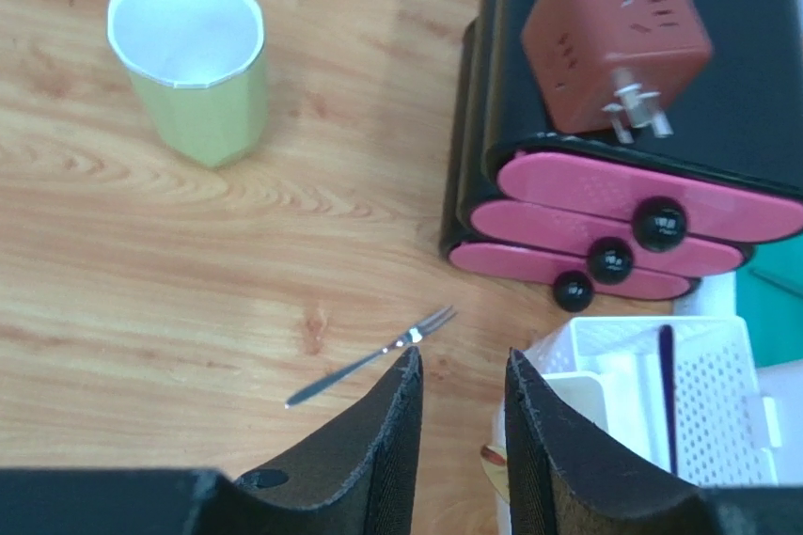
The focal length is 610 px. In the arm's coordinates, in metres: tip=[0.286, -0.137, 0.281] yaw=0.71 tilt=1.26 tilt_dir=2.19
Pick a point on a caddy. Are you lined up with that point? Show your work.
Caddy: pixel (718, 395)
Where the gripper would land if lowered straight down: (360, 463)
Error right in the image ≈ 0.213 m
Error up in the image ≈ 0.040 m
Image right, in the arm's axes = (cos(yaw), sin(yaw)) = (cos(0.71), sin(0.71)) = (0.758, 0.652)
Image up, in the arm's axes = (-sin(yaw), cos(yaw)) = (-0.652, 0.758)
Move = error right × image right + error up × image up = 0.213 × (0.758, 0.652) + 0.040 × (-0.652, 0.758) = (0.135, 0.169) m
Target = tip + move = (0.286, -0.137) + (0.135, 0.169) = (0.421, 0.032) m
Length of the move = √(0.135² + 0.169²) = 0.216 m
Lined up (within 0.02 m)? 0.216 ≥ 0.02, so no
